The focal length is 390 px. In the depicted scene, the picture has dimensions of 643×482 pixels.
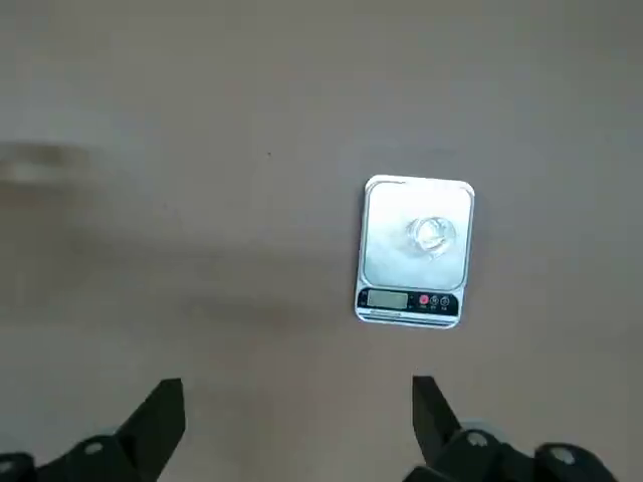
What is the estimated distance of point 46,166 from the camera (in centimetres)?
56.5

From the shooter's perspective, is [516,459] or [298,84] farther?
[298,84]

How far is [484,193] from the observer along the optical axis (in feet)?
1.768

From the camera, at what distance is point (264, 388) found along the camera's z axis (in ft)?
1.898

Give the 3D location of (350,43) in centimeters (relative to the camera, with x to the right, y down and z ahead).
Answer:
(3.7, -27.3, 53.0)

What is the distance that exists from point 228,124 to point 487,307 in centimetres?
45.1

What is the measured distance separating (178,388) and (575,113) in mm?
597

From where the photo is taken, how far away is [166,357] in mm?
582

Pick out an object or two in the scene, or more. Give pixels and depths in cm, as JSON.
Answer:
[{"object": "measuring cup", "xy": [429, 233], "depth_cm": 51.8}]

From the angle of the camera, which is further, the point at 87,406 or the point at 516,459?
the point at 87,406

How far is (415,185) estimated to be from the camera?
0.515 metres

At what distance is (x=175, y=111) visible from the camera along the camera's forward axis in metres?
0.549

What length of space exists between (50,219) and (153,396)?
0.528 meters

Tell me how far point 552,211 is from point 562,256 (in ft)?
0.215

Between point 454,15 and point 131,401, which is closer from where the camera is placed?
point 454,15

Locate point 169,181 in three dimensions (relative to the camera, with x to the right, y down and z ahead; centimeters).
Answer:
(-22.1, -8.9, 55.8)

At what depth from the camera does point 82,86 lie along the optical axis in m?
0.552

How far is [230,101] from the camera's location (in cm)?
54.5
